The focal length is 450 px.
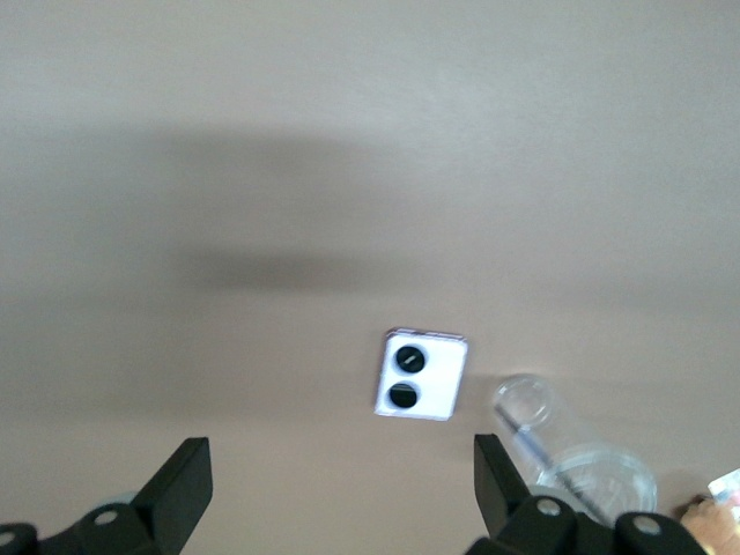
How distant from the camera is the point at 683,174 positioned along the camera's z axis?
0.389 m

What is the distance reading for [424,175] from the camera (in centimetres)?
38.3

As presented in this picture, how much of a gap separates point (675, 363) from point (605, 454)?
0.593 ft

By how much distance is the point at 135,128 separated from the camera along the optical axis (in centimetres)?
36.4

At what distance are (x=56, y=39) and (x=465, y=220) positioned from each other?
1.169 feet

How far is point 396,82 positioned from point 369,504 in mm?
426

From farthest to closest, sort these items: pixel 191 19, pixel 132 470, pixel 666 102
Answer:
pixel 132 470 > pixel 666 102 > pixel 191 19

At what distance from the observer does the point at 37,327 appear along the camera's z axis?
41.3cm

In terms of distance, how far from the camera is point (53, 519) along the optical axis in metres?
0.480

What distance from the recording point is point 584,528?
101mm

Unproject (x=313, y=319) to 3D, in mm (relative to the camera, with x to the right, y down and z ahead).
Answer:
(-55, 38, 420)

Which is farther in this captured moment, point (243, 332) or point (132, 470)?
point (132, 470)

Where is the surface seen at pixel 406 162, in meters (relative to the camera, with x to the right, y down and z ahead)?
(0.028, -0.099, 0.379)

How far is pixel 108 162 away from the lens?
37.1 cm

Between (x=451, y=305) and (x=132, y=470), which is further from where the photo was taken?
(x=132, y=470)

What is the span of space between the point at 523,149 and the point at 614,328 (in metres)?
0.199

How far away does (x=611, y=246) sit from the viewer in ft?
1.337
